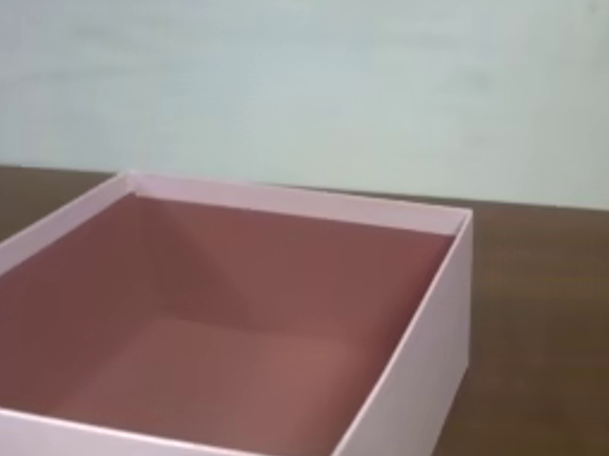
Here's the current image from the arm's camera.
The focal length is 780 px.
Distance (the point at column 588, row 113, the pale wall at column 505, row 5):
4in.
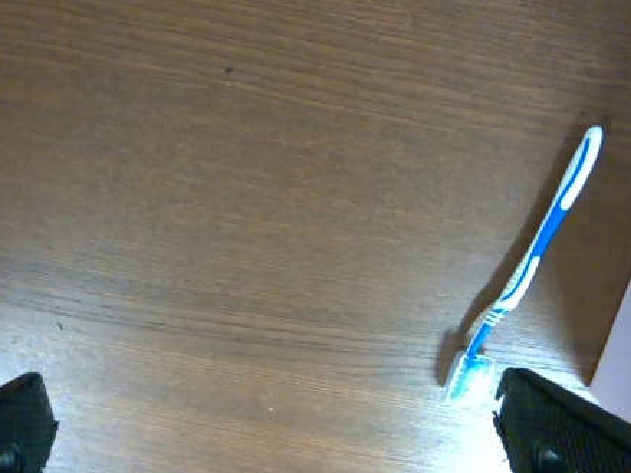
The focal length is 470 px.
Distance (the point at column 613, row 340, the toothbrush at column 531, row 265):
3in.
